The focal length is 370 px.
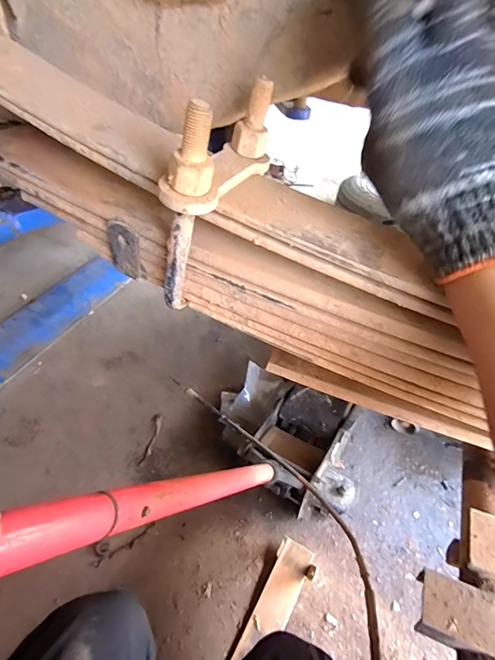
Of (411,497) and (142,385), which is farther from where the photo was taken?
(142,385)

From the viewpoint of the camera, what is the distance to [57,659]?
42.2cm

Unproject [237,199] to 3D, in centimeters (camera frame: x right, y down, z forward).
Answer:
(-0.7, -8.6, 24.5)

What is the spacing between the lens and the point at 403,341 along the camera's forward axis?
240 millimetres

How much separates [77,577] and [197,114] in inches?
34.64

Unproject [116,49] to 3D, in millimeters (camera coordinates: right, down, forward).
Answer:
(-105, -225, 298)

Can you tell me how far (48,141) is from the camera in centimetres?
30.5

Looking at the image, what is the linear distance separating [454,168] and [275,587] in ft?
2.676

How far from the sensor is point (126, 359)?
1.196m

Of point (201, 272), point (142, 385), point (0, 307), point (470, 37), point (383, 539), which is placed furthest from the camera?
point (0, 307)

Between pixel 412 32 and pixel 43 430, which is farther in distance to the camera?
pixel 43 430

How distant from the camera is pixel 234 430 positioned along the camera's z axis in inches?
35.89

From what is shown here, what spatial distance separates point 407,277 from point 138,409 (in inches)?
38.29

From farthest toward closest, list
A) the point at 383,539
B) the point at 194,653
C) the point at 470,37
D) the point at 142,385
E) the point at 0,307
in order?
the point at 0,307 → the point at 142,385 → the point at 383,539 → the point at 194,653 → the point at 470,37

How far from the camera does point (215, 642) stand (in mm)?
681

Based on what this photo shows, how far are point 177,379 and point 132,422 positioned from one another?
19.2cm

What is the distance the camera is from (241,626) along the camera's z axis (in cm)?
69.6

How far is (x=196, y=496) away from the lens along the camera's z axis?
1.368 feet

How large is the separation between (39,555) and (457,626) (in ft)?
1.531

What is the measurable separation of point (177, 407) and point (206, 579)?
0.441 meters

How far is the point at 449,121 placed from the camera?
0.166m

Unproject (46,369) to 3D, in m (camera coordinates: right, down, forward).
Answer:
(-0.614, 0.121, 1.136)

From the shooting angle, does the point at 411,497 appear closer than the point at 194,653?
No
